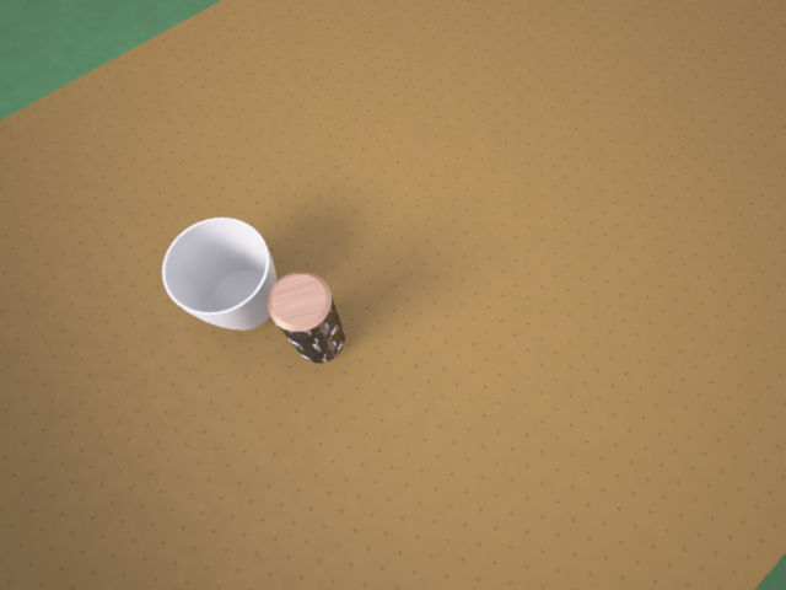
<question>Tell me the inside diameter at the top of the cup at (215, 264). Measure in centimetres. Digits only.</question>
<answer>9.3</answer>
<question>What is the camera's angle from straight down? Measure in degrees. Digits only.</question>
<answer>20</answer>
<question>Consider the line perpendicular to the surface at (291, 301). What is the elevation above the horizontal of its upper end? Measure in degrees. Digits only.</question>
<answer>90</answer>
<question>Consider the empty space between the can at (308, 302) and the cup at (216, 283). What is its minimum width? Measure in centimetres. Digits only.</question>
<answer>2.2</answer>
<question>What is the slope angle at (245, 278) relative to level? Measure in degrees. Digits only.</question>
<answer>0</answer>
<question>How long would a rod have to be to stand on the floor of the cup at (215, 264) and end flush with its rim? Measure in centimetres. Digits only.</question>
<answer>9.3</answer>
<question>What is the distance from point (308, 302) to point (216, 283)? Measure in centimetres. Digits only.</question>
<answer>18.9</answer>
